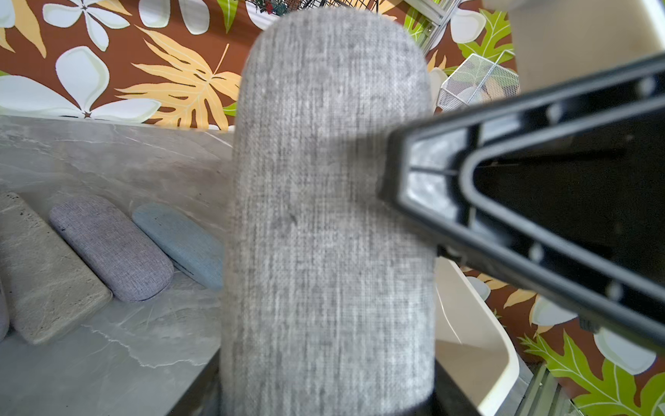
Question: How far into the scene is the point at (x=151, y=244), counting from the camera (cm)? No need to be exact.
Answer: It's 32 cm away.

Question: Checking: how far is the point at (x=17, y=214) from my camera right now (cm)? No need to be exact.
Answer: 26 cm, roughly.

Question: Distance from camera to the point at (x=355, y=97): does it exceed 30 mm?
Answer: yep

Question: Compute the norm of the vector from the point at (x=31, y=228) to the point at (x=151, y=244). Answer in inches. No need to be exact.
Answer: About 4 in, straight-line.

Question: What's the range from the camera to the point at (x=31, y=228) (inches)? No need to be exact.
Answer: I'd say 10 in.

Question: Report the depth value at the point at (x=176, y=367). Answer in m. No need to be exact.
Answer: Maybe 0.28 m.

